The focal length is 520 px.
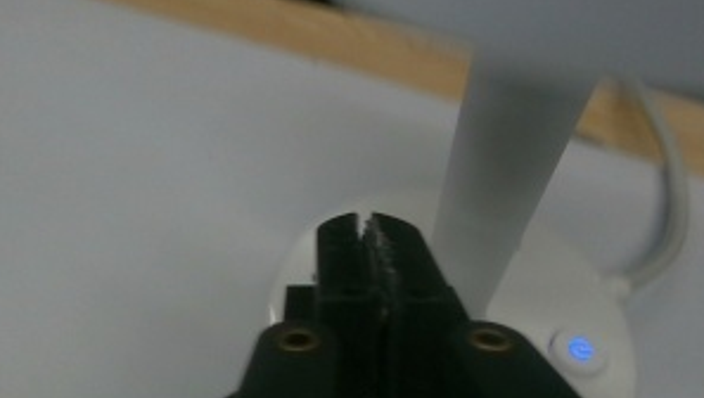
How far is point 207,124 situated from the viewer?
0.262 metres

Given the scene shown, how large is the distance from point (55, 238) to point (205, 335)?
0.082 m

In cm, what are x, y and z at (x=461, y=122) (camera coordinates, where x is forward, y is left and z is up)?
(10.7, -2.2, 1.5)

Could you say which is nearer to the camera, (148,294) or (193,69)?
(148,294)

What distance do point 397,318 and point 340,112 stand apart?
0.692 ft

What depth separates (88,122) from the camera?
0.259 m

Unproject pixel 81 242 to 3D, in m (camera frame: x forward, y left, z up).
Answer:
(0.206, 0.113, -0.018)

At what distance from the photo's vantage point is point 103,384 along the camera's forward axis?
166mm

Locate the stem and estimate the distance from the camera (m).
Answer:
[508, 171], 0.105 m

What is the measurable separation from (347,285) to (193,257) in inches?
5.61

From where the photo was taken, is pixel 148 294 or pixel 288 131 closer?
pixel 148 294

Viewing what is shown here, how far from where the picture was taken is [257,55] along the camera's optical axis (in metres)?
0.307

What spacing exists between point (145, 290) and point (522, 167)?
15.0 cm

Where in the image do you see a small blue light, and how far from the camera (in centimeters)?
[579,349], 15.5 centimeters

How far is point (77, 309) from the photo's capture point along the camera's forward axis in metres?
0.185

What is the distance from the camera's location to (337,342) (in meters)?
0.068

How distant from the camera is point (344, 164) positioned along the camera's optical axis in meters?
0.249

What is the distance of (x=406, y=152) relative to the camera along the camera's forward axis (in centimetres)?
25.7

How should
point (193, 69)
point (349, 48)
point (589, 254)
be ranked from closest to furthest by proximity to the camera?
point (589, 254) < point (193, 69) < point (349, 48)

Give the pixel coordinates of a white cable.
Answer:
(676, 207)
